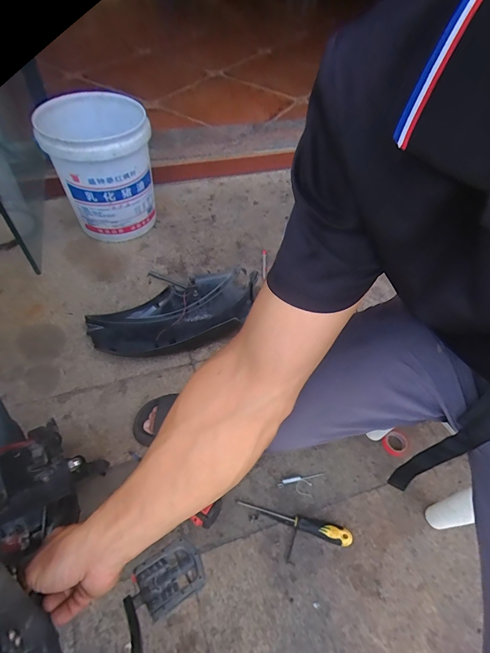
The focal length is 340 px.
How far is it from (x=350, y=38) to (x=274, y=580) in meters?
0.753

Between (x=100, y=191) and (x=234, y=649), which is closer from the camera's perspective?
(x=234, y=649)

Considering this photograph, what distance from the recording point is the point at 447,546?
2.183 feet

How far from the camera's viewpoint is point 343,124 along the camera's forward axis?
198 mm

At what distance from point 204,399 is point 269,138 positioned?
1.383m

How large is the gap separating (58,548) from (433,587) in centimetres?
65.7

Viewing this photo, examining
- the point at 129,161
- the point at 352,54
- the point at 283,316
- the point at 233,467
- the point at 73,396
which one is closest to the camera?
the point at 352,54

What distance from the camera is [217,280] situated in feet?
3.232

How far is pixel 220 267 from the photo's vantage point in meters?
1.074

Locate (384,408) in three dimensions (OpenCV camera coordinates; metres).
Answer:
(0.161, 0.094, 0.396)

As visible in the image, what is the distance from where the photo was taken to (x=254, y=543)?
653 mm

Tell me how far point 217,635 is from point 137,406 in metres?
0.448

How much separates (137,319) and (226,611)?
2.130ft

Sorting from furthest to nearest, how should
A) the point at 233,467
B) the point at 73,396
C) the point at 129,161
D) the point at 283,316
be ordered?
the point at 129,161, the point at 73,396, the point at 233,467, the point at 283,316

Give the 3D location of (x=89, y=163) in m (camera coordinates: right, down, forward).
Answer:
(-0.398, -0.416, 0.881)

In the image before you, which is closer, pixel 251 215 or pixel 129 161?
pixel 129 161

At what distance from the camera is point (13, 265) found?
0.977 meters

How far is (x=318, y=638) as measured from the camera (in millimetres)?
580

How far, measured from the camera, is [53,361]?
83.8cm

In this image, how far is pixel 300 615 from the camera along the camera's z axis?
0.596 metres

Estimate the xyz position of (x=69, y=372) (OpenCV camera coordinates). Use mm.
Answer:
(-420, 111, 825)

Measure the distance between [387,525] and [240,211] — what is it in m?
1.041

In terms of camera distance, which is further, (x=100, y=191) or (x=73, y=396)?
(x=100, y=191)
